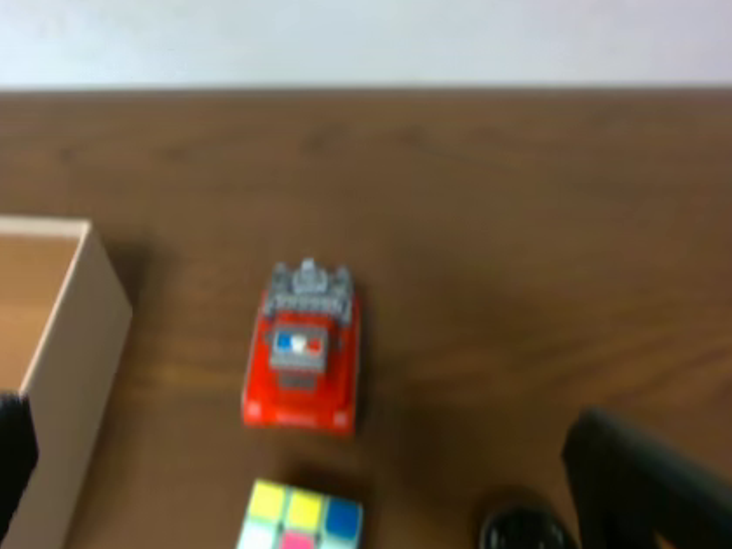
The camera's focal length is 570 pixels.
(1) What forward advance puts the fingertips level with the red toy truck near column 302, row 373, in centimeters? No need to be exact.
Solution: Estimated 18 cm.
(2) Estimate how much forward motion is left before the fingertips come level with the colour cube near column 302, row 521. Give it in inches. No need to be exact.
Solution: The colour cube near column 302, row 521: 5 in.
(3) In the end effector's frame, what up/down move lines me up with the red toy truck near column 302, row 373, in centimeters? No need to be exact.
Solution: Shift 12 cm down.
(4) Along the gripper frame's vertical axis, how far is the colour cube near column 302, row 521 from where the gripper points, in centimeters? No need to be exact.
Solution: You'd move 17 cm down.
